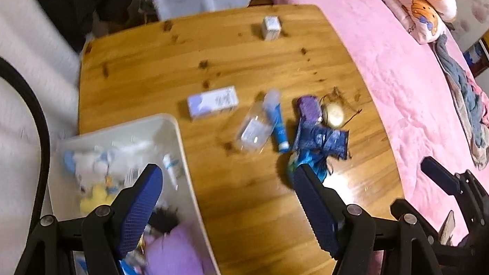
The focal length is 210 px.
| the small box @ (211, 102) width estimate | 0.043 m |
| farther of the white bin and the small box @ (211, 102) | the small box |
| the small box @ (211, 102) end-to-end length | 0.088 m |
